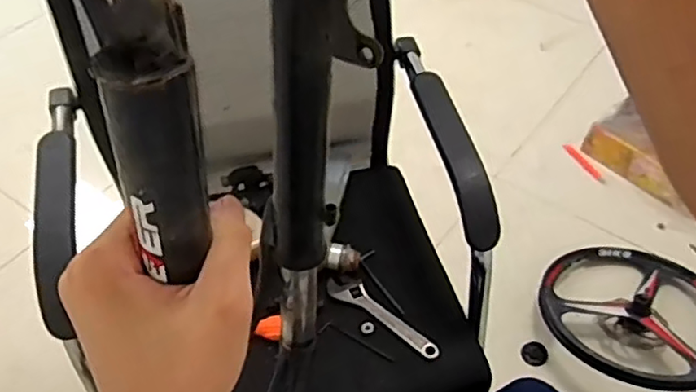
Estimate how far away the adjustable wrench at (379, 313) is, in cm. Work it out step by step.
Opposite edges: (330, 279), (439, 350)
Real size across the view ≈ 18.3 cm
Apparent size = √((439 - 330)² + (350 - 279)²) = 130 px
Focal length ≈ 630 px
Distance from the camera = focal length × real size / apparent size = 630 × 18.3 / 130 = 88.7 cm
